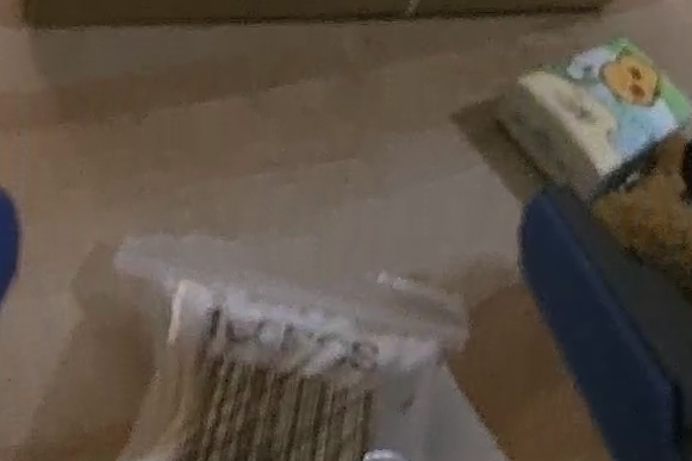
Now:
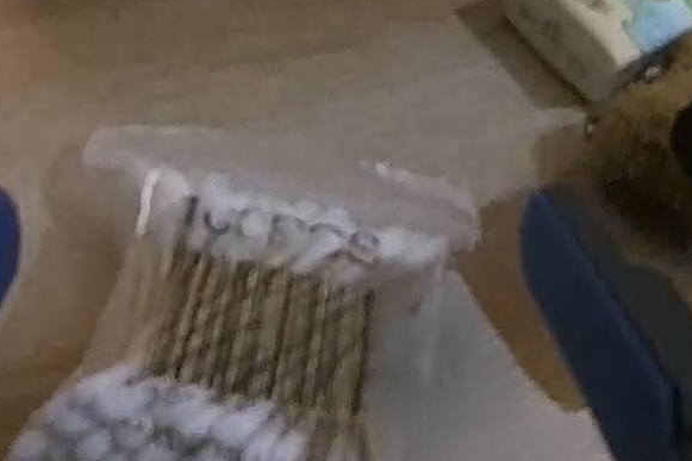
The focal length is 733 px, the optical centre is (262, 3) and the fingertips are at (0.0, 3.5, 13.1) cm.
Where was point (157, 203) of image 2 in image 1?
[185, 315]
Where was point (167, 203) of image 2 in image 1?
[193, 315]
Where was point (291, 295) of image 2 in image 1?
[302, 395]
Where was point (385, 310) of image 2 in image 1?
[381, 407]
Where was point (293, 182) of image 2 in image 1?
[302, 291]
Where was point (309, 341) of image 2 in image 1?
[317, 434]
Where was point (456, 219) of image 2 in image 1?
[447, 322]
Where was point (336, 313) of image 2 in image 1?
[340, 410]
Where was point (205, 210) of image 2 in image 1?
[227, 321]
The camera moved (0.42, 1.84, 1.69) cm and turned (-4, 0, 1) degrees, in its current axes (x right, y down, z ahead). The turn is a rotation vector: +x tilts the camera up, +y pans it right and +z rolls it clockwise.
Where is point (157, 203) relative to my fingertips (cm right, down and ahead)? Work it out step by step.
In image 1: (185, 315)
Lens distortion: too large to triangulate
Depth by eye ≈ 12.9 cm
Right of the camera = (x - centre x) × depth / focal length = (157 - 262) × 12.9 / 733 = -1.8 cm
Down from the camera = (y - centre y) × depth / focal length = (203 - 3) × 12.9 / 733 = 3.5 cm
From the fingertips = (right, down, depth) - fingertips = (-1.8, 3.5, 12.9) - (0.0, 3.5, 13.1) = (-1.8, 0.0, -0.2) cm
If I closed now, would that point be between the fingertips? yes
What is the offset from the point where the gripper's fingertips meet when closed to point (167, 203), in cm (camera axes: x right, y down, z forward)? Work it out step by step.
In image 1: (193, 315)
Lens distortion: too large to triangulate
Depth by eye ≈ 12.9 cm
Right of the camera = (x - centre x) × depth / focal length = (167 - 262) × 12.9 / 733 = -1.7 cm
Down from the camera = (y - centre y) × depth / focal length = (203 - 3) × 12.9 / 733 = 3.5 cm
From the fingertips = (right, down, depth) - fingertips = (-1.7, 3.5, 12.9) - (0.0, 3.5, 13.1) = (-1.7, 0.0, -0.2) cm
If I closed now, would that point be between the fingertips? yes
